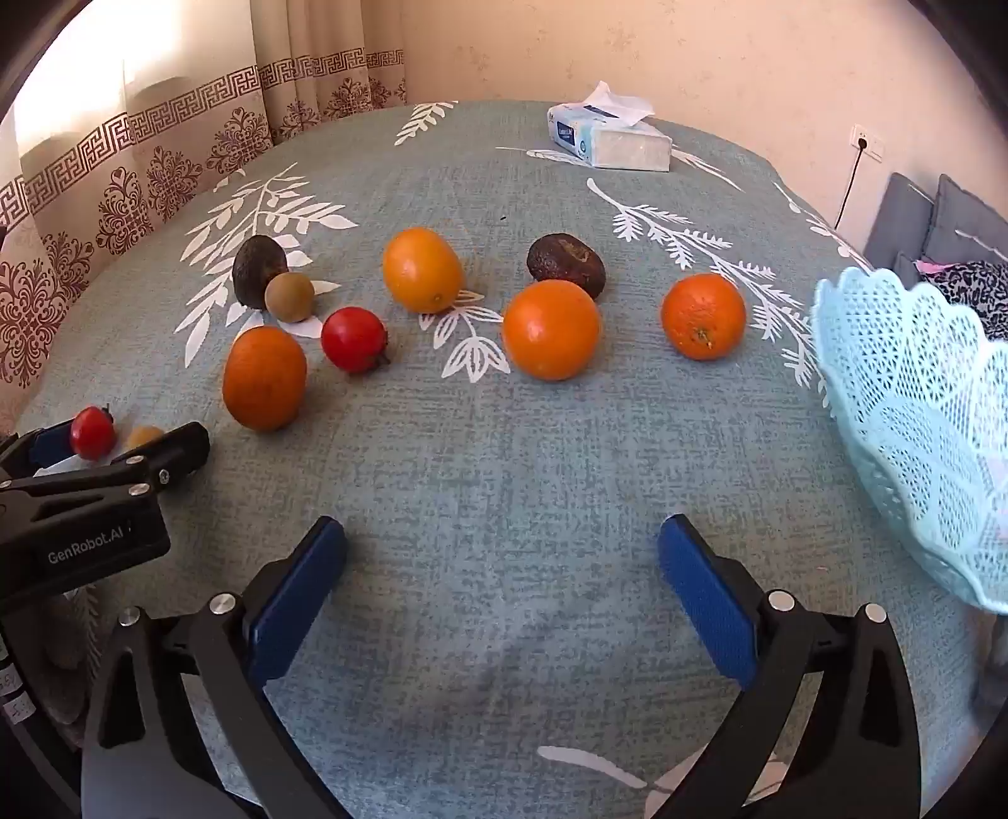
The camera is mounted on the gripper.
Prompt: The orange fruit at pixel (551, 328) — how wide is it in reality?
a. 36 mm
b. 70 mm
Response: a. 36 mm

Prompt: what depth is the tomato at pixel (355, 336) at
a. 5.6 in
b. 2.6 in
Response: a. 5.6 in

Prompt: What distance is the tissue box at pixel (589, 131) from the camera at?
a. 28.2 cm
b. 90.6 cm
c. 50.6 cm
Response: a. 28.2 cm

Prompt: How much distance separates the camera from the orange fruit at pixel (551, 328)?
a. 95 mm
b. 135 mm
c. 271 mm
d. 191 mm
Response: b. 135 mm

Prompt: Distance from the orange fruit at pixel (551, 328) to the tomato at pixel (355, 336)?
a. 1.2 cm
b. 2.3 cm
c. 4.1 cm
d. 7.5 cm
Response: d. 7.5 cm

